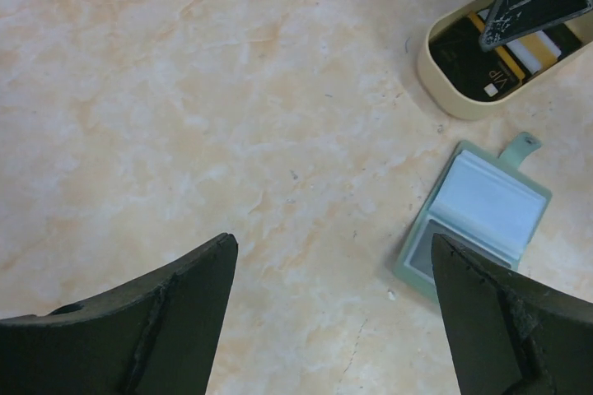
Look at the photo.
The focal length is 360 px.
| lateral gap to the tan tray at column 590, row 25 (cm) | 26 right |
